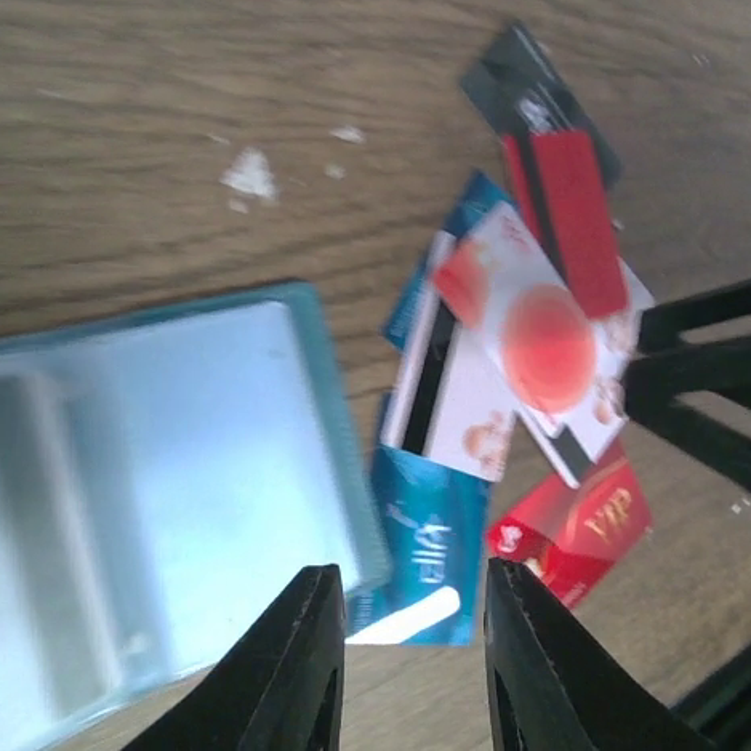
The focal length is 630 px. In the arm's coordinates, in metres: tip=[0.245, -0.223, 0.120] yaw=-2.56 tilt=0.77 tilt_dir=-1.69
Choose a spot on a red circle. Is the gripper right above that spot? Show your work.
Red circle: pixel (550, 349)
Where the gripper would land: (231, 531)
Offset right in the picture ~ 0.135 m
Offset up in the picture ~ 0.065 m
Picture right, in the arm's axes = (cos(yaw), sin(yaw)) = (cos(-2.56), sin(-2.56)) = (-0.836, -0.549)
Picture up, in the arm's axes = (-sin(yaw), cos(yaw)) = (0.549, -0.836)
Move = offset right * picture right + offset up * picture up = 0.135 * (-0.836, -0.549) + 0.065 * (0.549, -0.836) = (-0.077, -0.128) m
Target = tip + move = (0.245, -0.223) + (-0.077, -0.128) = (0.168, -0.351) m
Length of the move = sqrt((-0.077)**2 + (-0.128)**2) = 0.149 m
Lined up (within 0.02 m)? 0.149 >= 0.02, so no
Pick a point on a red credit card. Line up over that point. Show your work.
Red credit card: pixel (553, 167)
Where the gripper would land: (231, 531)
Offset right in the picture ~ 0.139 m
Offset up in the picture ~ 0.147 m
Picture right, in the arm's axes = (cos(yaw), sin(yaw)) = (cos(-2.56), sin(-2.56)) = (-0.836, -0.549)
Picture up, in the arm's axes = (-sin(yaw), cos(yaw)) = (0.549, -0.836)
Move = offset right * picture right + offset up * picture up = 0.139 * (-0.836, -0.549) + 0.147 * (0.549, -0.836) = (-0.036, -0.199) m
Target = tip + move = (0.245, -0.223) + (-0.036, -0.199) = (0.209, -0.422) m
Length of the move = sqrt((-0.036)**2 + (-0.199)**2) = 0.202 m
Lined up before the move (within 0.02 m)? 0.202 >= 0.02, so no
